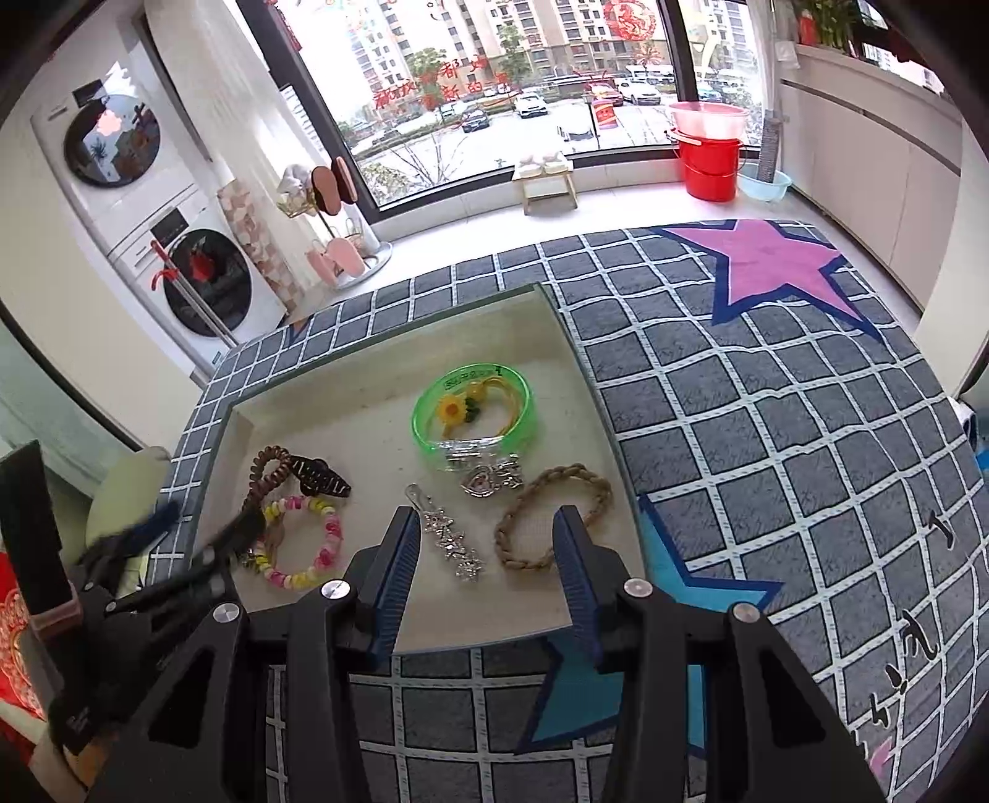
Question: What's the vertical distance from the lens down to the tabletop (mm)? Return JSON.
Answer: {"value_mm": 181}

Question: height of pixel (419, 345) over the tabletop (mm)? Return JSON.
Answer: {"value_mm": 20}

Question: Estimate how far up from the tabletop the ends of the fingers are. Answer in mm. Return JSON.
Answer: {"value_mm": 60}

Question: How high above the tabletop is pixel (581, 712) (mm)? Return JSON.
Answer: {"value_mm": 0}

